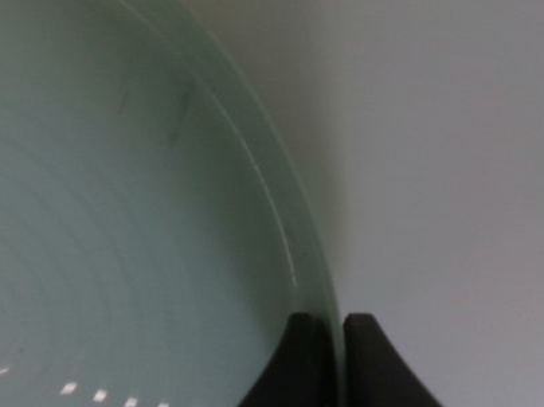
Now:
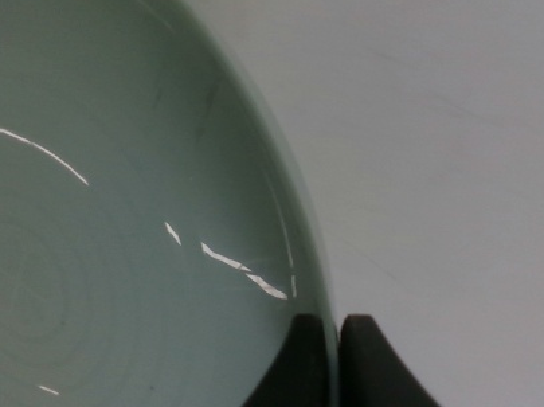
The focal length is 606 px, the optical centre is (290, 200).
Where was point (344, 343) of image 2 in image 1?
on the gripper
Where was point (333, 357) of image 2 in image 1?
on the gripper
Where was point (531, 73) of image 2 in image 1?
out of view
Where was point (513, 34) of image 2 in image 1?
out of view
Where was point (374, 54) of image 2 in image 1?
out of view
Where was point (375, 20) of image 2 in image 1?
out of view
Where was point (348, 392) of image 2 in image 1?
on the gripper
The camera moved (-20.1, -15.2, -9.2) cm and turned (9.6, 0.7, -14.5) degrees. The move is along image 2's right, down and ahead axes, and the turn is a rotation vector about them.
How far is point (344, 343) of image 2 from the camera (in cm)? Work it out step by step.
Same point in image 1: it moves with the camera, so can't triangulate
Estimated depth ≈ 10.3 cm
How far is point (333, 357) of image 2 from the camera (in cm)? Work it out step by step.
Same point in image 1: it moves with the camera, so can't triangulate
Estimated depth ≈ 11.3 cm
